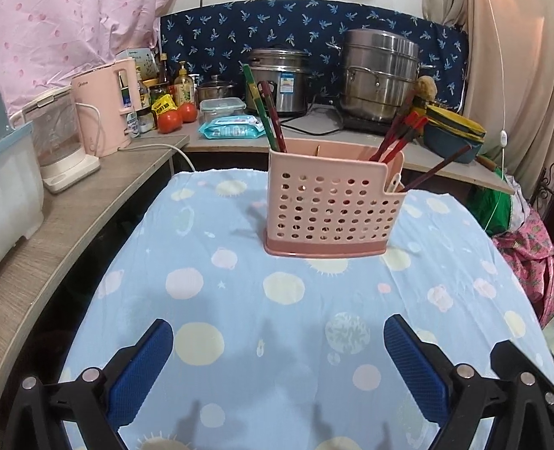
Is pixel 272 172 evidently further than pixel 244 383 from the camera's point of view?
Yes

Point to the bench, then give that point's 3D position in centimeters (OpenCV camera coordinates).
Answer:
(234,390), at (-4.0, 15.3, 20.2)

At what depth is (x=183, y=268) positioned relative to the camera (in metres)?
0.32

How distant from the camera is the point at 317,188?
299mm

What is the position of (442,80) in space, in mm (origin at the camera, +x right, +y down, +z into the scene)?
(728, -656, 846)

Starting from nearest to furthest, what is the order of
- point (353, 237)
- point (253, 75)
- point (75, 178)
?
point (353, 237), point (75, 178), point (253, 75)

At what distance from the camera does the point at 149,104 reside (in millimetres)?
849

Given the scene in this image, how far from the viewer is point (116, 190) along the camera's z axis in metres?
0.41

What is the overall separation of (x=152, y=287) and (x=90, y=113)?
1.658ft

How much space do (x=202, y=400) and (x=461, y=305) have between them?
343mm

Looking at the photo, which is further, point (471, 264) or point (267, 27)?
point (267, 27)

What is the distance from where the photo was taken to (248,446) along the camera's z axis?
159 millimetres

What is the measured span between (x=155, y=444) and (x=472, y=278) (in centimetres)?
47.2

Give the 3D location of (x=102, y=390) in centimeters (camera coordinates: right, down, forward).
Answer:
(-5.4, 5.0, 5.4)

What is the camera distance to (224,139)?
67.9 centimetres

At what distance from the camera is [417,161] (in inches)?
25.67

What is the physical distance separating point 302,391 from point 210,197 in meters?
0.35

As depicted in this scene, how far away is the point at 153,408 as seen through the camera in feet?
0.57

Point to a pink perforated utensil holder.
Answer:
(333, 209)
